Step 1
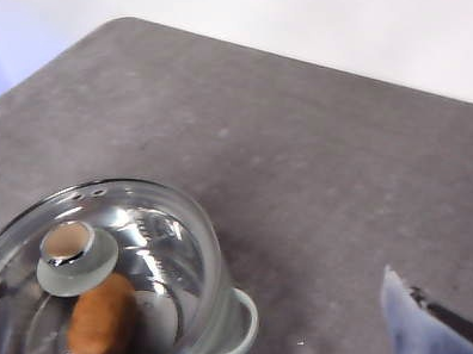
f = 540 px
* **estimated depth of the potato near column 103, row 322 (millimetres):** 469
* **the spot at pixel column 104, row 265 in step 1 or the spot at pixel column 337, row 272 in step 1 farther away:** spot at pixel column 337, row 272 in step 1
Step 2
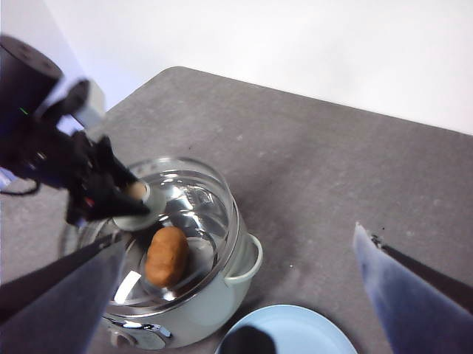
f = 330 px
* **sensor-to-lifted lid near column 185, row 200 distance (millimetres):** 544
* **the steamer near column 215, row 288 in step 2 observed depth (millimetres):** 418
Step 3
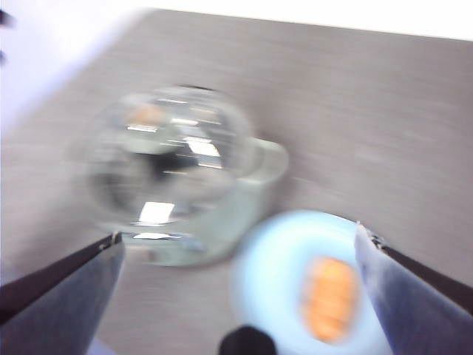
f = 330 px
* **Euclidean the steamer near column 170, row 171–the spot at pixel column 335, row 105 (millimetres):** 322
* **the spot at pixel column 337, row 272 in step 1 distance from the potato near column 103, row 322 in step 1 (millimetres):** 262
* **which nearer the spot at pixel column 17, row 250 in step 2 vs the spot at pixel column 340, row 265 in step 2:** spot at pixel column 340, row 265 in step 2
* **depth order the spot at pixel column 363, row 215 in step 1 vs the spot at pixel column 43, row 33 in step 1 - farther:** spot at pixel column 43, row 33 in step 1
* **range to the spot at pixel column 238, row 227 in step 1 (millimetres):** 658
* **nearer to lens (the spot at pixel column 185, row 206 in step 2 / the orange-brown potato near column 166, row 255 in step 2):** orange-brown potato near column 166, row 255 in step 2
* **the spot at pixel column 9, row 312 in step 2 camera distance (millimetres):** 71
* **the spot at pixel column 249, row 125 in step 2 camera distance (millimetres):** 805
